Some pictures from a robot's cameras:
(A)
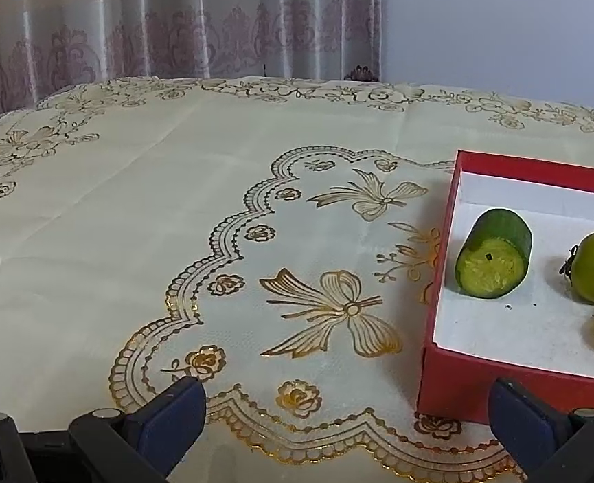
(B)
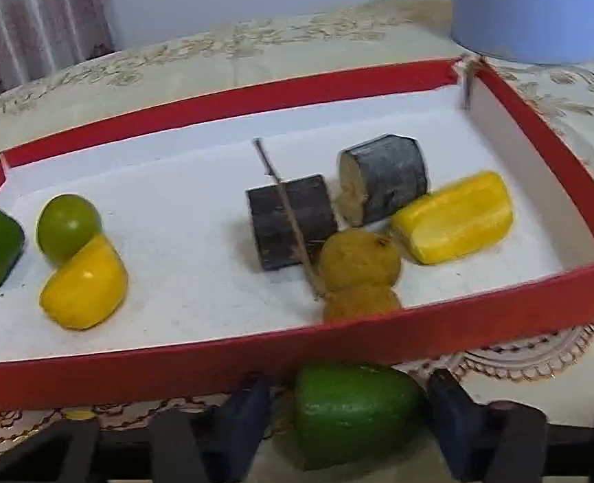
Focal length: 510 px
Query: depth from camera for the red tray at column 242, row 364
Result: approximately 15.9 cm
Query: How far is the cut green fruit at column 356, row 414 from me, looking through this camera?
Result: approximately 13.4 cm
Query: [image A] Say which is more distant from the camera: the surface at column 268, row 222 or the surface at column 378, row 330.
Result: the surface at column 268, row 222
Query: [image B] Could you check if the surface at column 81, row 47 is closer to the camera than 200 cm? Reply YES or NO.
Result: YES
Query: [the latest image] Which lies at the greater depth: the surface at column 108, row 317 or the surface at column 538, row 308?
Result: the surface at column 108, row 317
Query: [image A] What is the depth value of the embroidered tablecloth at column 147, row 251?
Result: approximately 28.2 cm
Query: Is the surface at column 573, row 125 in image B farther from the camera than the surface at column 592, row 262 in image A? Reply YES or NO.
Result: YES
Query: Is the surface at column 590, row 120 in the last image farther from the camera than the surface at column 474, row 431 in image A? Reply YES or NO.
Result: YES
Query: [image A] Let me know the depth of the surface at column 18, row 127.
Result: approximately 52.4 cm
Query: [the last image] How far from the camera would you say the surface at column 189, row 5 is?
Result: approximately 112.7 cm
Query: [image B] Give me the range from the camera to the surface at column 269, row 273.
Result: approximately 22.0 cm
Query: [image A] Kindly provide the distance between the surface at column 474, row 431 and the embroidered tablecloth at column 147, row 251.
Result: approximately 19.7 cm
